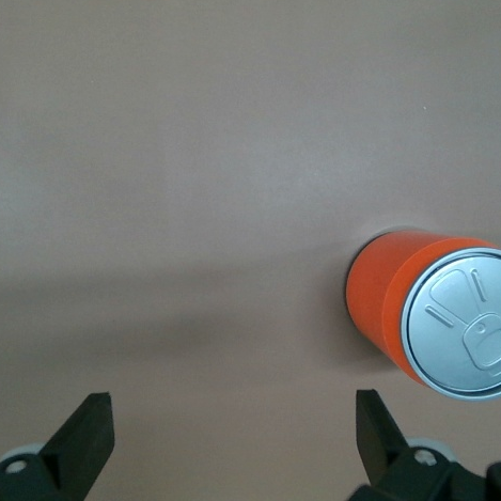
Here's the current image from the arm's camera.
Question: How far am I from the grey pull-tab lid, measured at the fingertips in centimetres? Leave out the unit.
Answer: 35.1

